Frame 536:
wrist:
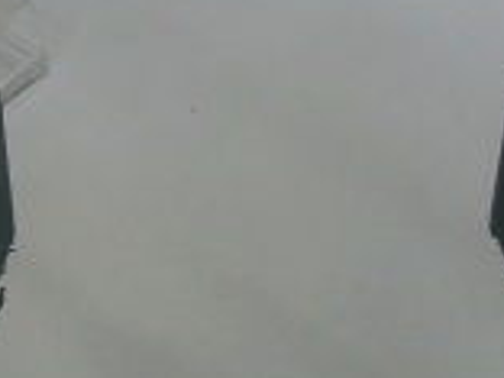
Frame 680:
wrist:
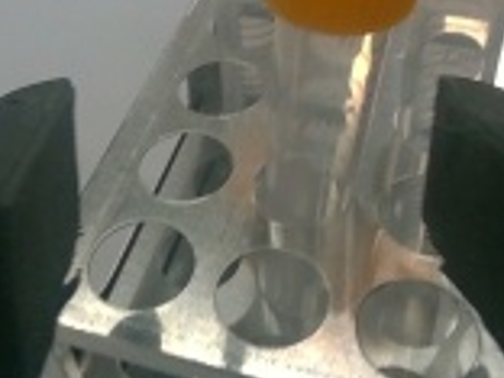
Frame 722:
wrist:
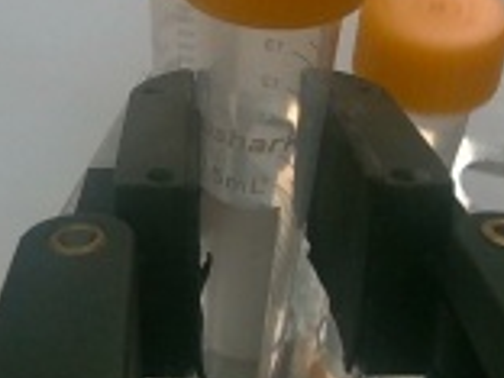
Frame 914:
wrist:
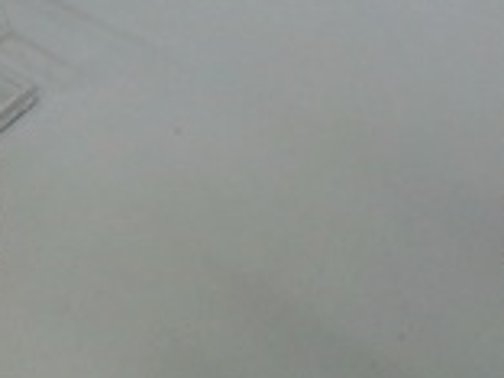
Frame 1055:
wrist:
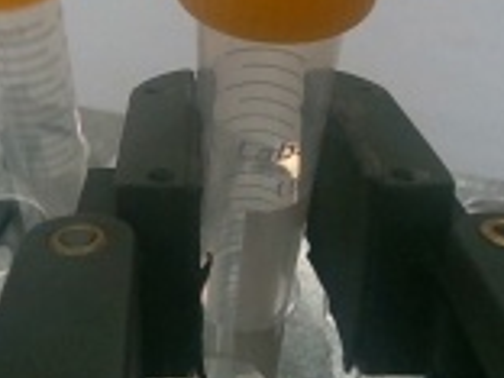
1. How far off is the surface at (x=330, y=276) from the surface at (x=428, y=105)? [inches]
7.9
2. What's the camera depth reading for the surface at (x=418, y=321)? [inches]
3.2
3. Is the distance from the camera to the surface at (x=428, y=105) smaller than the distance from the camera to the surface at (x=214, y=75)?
no
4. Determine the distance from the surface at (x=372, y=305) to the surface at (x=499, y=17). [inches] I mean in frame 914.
5.0
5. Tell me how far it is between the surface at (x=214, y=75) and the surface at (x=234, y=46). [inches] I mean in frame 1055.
0.2
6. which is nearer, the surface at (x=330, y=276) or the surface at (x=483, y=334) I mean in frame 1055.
surface at (x=483, y=334)
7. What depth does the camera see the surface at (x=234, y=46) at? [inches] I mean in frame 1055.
2.7
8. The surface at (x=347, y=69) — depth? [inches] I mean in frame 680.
3.9
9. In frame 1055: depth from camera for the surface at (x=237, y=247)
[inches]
3.6
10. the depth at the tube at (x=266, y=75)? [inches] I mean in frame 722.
2.8
